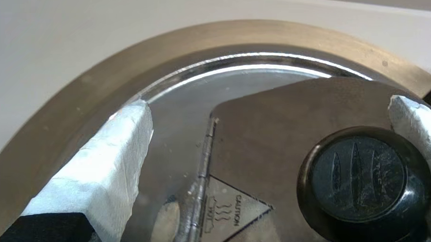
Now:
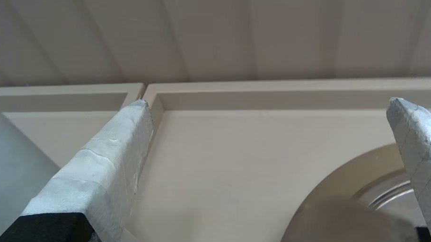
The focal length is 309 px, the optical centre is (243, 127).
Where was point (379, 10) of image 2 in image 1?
out of view
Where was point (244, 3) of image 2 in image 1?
out of view
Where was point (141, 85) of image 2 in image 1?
out of view
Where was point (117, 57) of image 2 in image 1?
out of view
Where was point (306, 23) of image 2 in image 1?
out of view
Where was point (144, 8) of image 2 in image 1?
out of view
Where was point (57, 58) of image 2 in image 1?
out of view
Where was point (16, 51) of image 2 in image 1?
out of view
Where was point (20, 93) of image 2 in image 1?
out of view
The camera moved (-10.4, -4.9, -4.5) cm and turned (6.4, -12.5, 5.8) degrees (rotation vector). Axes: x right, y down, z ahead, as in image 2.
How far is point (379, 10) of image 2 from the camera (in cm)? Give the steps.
Same point in image 1: out of view, so can't triangulate
Depth ≈ 29.3 cm
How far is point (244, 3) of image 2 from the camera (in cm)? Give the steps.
Same point in image 1: out of view, so can't triangulate
Depth ≈ 31.6 cm
